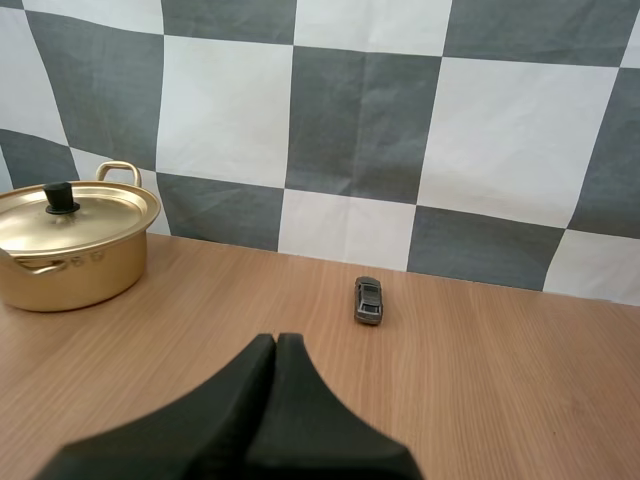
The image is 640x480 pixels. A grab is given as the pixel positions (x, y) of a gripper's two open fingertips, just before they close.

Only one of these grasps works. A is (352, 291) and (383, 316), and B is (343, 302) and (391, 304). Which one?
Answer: B

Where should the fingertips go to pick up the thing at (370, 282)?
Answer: [[343, 301], [390, 306]]

